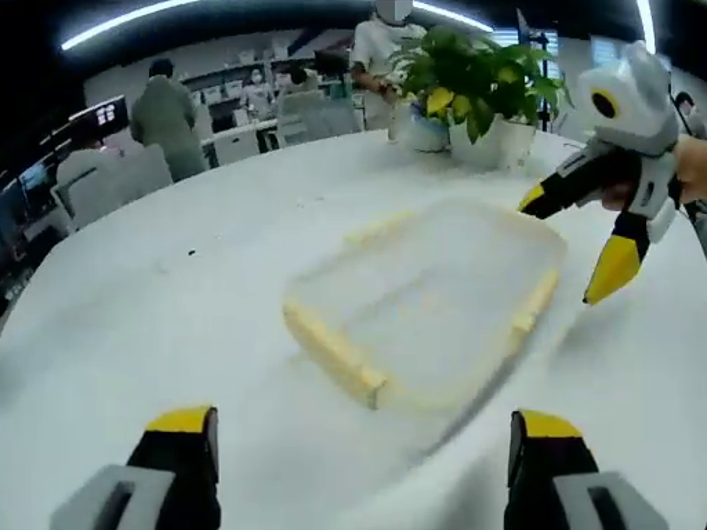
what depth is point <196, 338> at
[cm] Approx. 21.7 centimetres
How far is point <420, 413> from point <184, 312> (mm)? Approx. 229 millimetres
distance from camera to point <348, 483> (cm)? Approx. 11.9 centimetres
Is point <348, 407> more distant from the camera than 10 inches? No
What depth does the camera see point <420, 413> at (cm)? Approx. 15.1 centimetres
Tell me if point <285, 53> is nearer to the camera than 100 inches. No
